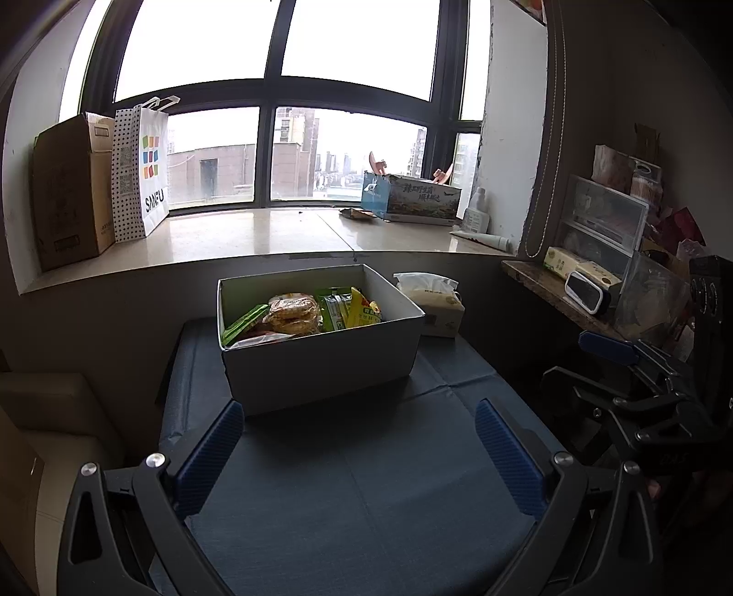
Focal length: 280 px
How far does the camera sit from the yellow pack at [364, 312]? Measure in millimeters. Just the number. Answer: 448
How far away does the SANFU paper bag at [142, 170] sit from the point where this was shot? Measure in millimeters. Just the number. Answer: 537
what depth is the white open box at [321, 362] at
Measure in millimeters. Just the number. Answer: 368
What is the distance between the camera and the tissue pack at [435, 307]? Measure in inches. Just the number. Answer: 21.6
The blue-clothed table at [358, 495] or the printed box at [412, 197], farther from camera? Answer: printed box
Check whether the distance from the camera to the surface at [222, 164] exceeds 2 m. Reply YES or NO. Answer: NO
